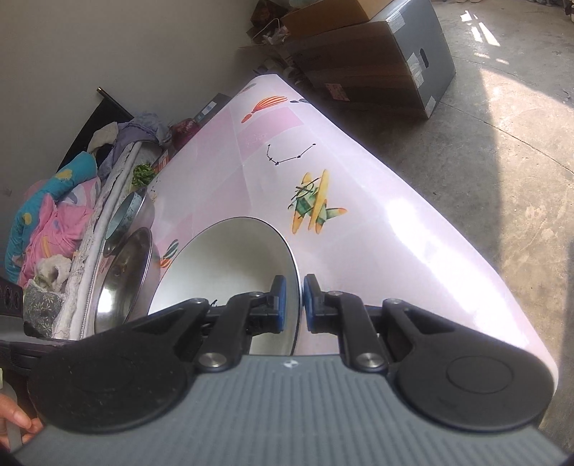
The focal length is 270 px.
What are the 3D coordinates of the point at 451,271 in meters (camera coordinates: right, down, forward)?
(0.097, 0.031, 0.139)

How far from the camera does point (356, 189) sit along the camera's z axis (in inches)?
8.57

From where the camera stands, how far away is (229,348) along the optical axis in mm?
61

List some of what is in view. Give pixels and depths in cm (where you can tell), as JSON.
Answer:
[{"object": "table", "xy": [376, 233], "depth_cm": 18.1}, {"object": "bowl", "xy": [124, 215]}, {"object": "plate", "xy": [230, 272], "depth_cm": 20.3}]

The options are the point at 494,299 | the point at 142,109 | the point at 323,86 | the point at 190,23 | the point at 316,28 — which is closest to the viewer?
the point at 494,299

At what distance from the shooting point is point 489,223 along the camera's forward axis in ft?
1.81

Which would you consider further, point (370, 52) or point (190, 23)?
point (190, 23)

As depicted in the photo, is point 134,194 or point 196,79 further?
point 196,79

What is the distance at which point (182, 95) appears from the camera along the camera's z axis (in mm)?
1729

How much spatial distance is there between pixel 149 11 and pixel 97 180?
1.25 meters

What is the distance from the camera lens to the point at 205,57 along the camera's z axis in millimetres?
1612

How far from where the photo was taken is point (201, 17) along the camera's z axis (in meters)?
1.41

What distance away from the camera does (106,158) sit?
140.5 centimetres

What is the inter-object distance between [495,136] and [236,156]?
796 mm

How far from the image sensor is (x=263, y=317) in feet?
0.30

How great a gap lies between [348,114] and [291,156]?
3.229 ft

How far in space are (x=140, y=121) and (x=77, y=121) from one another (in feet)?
2.26

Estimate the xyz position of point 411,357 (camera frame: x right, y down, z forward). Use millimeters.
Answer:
(29, 33, 54)
